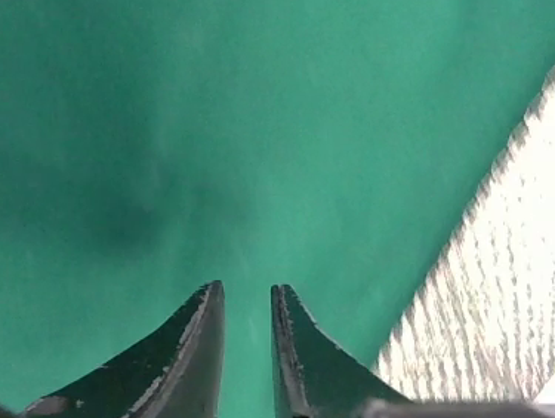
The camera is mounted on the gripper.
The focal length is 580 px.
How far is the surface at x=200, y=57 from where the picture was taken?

Maybe 137 millimetres.

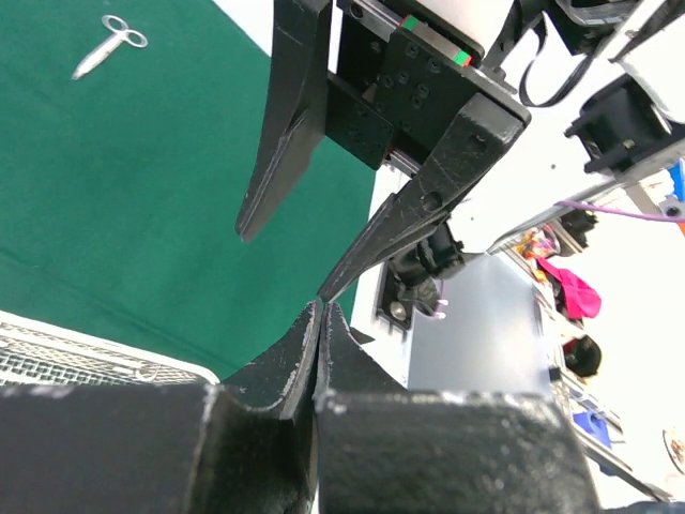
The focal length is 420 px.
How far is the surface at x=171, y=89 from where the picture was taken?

Maybe 551 millimetres.

